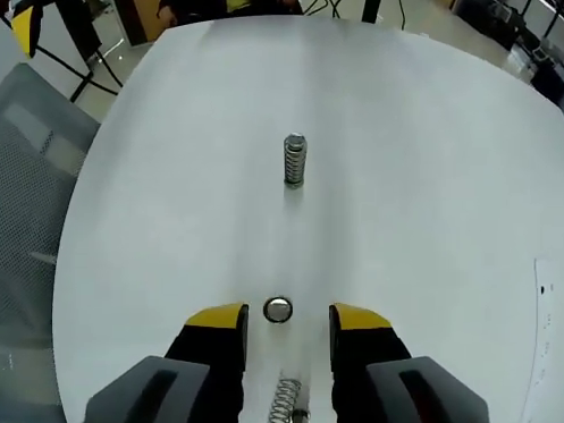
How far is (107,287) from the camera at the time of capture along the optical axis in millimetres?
169

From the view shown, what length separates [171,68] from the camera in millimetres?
276

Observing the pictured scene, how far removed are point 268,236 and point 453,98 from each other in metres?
0.33

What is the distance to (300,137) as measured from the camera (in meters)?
0.15

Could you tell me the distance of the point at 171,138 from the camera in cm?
22.6

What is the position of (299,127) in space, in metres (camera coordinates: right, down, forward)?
(0.017, -0.083, 0.227)

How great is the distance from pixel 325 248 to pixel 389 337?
11.0 cm

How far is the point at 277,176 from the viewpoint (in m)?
0.21

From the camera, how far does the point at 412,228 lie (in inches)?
7.42

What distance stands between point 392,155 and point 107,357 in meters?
0.34

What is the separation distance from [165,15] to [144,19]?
4.514ft

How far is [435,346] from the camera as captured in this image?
0.490ft

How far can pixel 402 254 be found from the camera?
18.1 centimetres

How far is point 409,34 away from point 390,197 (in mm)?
385

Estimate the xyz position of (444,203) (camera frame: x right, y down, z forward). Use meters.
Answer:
(0.158, -0.006, 0.197)

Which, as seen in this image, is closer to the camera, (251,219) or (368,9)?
(251,219)

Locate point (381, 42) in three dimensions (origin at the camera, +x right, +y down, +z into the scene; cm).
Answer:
(16.6, -28.0, 30.2)

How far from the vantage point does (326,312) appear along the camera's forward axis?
16.6cm

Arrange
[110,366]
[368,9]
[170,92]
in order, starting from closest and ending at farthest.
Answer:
[110,366] → [170,92] → [368,9]

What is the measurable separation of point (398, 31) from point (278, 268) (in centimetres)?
47.6

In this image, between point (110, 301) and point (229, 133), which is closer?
point (110, 301)

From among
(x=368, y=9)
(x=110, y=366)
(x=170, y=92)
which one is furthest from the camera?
(x=368, y=9)
